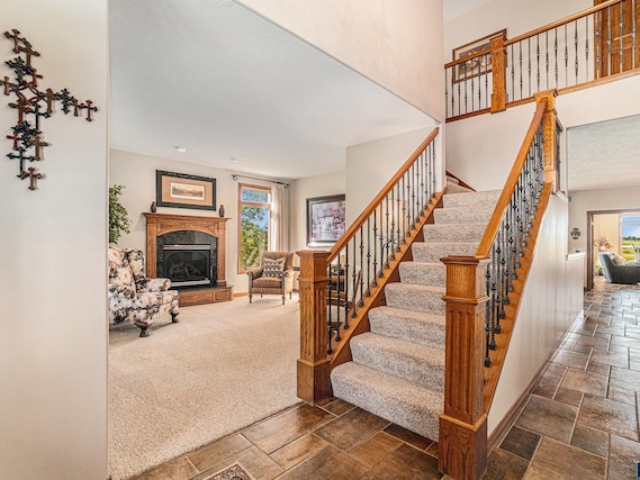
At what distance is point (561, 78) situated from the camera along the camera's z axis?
4591 mm

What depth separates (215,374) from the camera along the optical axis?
2.81 m

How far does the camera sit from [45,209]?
4.11 ft

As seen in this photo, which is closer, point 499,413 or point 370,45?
point 499,413

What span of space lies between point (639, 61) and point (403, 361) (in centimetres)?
511

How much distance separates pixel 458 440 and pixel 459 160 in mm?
3994

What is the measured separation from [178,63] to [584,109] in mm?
4399

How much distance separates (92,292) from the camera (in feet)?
4.44

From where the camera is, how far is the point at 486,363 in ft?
6.32

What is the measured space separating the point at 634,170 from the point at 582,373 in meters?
5.83

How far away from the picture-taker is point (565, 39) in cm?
433

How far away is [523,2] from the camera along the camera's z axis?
4974 millimetres

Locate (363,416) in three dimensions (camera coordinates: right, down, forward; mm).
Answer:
(295, 1182, 2150)

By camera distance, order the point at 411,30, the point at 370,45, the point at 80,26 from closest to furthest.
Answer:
1. the point at 80,26
2. the point at 370,45
3. the point at 411,30

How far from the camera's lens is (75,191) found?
1.32 meters

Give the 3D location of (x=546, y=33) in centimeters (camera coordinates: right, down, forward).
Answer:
(331, -302, 464)

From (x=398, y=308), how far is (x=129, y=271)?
142 inches

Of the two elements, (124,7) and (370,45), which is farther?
(370,45)

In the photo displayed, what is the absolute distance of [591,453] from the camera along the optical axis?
5.71 feet

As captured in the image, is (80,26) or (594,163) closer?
(80,26)

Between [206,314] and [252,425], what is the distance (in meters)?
3.43

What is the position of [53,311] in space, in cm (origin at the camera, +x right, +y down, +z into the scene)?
(-103, 28, 127)

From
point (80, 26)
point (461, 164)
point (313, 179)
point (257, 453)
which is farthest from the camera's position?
point (313, 179)
